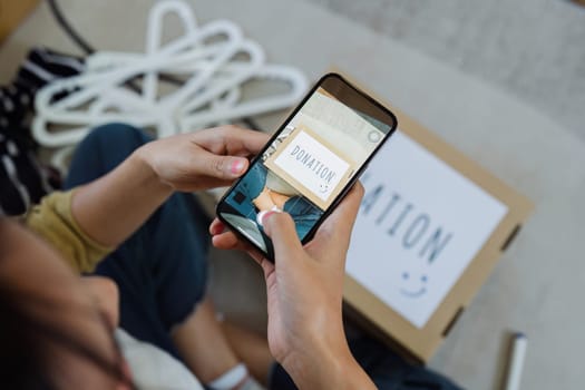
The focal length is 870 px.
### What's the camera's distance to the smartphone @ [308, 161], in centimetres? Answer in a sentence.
From the lens, the smartphone @ [308, 161] is about 65.6 centimetres away.

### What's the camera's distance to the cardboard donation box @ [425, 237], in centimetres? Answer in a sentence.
From the lens, the cardboard donation box @ [425, 237] is about 89.2 centimetres away.

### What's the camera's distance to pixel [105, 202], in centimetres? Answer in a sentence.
From the lens, pixel [105, 202] is about 75.4 centimetres away.

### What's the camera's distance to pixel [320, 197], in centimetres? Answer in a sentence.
From the lens, pixel [320, 197] is about 65.0 centimetres away.

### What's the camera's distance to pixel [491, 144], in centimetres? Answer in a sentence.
From the lens, pixel [491, 144] is about 104.3 centimetres away.

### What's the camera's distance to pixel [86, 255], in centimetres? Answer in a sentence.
From the lens, pixel [86, 255] is about 78.5 centimetres away.

